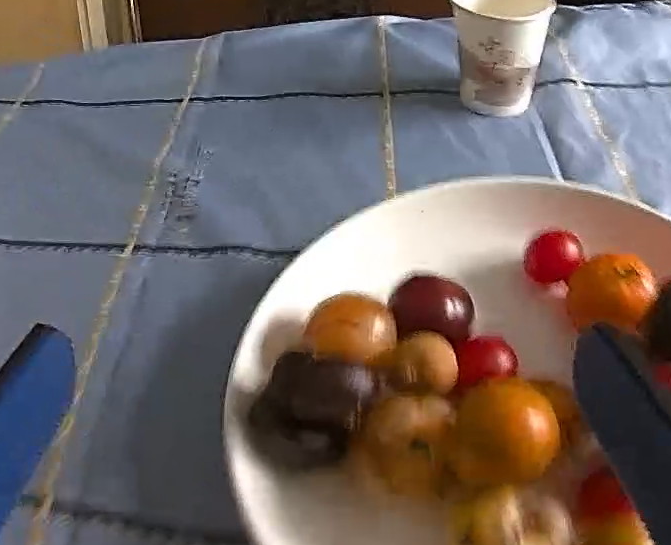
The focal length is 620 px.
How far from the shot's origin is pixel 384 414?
0.23 meters

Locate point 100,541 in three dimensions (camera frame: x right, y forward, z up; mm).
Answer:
(-99, 236, -121)

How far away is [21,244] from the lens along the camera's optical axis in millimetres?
359

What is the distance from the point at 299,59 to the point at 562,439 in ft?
1.24

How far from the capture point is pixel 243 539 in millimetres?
239

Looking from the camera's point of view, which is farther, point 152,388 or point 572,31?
point 572,31

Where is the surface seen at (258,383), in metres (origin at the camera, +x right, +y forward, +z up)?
(-0.032, 0.255, -0.047)

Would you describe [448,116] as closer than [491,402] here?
No

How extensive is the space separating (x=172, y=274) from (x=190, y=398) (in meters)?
0.08

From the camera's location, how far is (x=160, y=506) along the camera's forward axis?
249mm

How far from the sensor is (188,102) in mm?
460

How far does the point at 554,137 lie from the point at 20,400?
389 mm

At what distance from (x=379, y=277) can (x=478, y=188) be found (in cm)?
7.3

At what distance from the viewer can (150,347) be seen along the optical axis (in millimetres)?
306

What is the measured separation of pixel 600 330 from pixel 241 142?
13.73 inches

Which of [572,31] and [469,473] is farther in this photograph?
[572,31]

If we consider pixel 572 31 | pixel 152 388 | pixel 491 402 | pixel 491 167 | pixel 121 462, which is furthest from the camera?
pixel 572 31

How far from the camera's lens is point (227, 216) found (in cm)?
36.9

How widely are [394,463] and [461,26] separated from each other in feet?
0.97

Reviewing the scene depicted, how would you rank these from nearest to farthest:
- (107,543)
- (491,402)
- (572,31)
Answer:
(491,402) < (107,543) < (572,31)

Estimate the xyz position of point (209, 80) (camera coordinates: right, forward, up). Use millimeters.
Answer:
(-104, 477, 155)

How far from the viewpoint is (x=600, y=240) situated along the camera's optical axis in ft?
1.02

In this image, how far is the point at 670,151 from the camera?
38.6 cm
